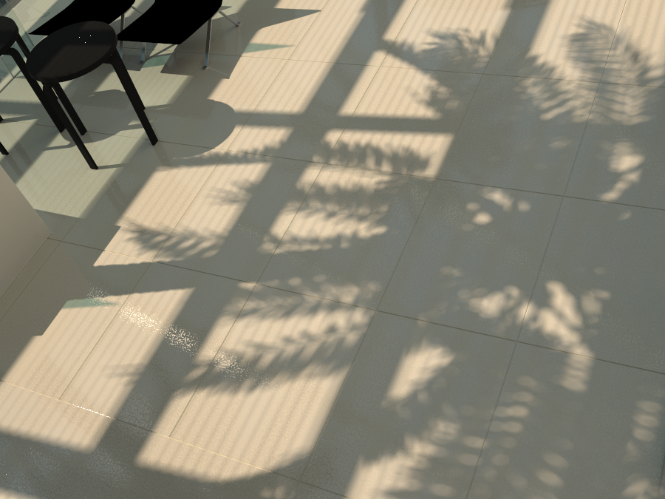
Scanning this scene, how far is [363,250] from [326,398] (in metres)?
1.09

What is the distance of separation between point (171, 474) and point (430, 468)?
1382 millimetres

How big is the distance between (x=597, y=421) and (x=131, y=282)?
300 centimetres

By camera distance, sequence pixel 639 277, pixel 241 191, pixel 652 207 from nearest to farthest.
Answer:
pixel 639 277 → pixel 652 207 → pixel 241 191

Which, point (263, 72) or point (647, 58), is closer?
point (647, 58)

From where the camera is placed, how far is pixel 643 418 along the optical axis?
307cm

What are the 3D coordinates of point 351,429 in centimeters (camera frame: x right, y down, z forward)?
(10, 94, 331)

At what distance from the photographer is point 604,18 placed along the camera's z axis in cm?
530

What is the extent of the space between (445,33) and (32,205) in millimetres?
3531

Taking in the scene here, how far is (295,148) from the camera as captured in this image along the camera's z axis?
4962 millimetres

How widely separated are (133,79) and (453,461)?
4529mm

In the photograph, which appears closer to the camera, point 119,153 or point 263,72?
point 119,153

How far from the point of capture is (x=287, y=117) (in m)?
5.23

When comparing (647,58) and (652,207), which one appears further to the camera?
(647,58)

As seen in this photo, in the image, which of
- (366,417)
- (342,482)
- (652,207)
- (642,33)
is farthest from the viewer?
(642,33)

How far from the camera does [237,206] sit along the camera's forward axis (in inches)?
183

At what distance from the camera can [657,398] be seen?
3135mm

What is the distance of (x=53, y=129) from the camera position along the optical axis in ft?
18.8

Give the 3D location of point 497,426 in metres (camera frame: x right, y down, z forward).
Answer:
(0.84, 0.89, 3.18)

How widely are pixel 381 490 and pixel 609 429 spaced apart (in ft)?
3.78

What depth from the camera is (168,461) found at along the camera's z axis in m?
3.36

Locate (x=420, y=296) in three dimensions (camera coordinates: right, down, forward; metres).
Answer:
(0.52, 0.28, 3.83)

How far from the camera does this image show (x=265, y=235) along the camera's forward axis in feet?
14.5
